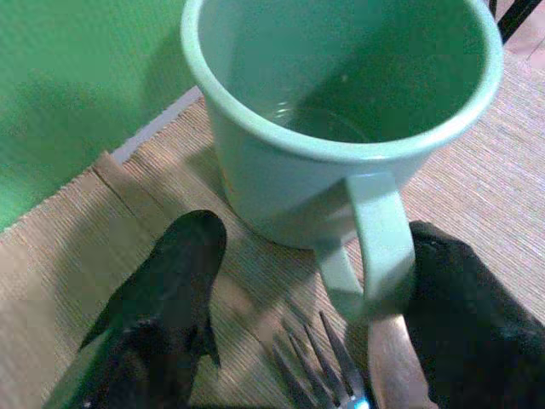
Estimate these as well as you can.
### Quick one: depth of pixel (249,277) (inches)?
5.7 in

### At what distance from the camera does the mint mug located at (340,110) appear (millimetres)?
157 mm

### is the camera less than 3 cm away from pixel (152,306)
no

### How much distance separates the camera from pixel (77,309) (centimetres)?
13.2 cm

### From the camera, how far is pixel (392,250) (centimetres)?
7.7 cm

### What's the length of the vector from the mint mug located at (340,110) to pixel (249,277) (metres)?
0.084 m

